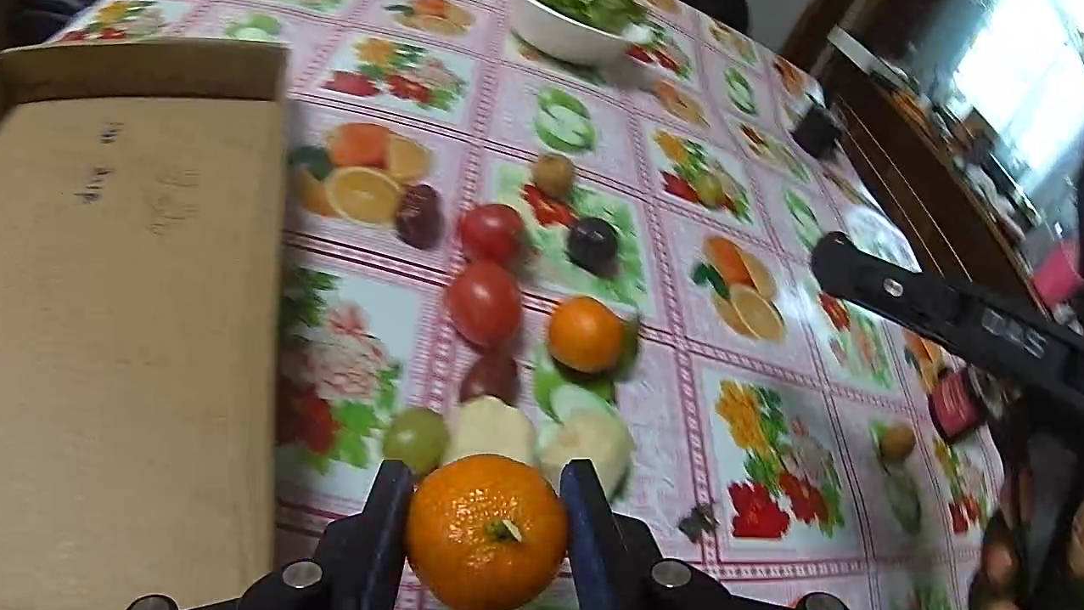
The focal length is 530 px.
[request] Grasp planning: width of the tomato near column 480, row 298?
[reply] 0.032 meters
[request] Need depth of the cardboard tray near column 55, row 309 from the camera.
[reply] 0.157 meters
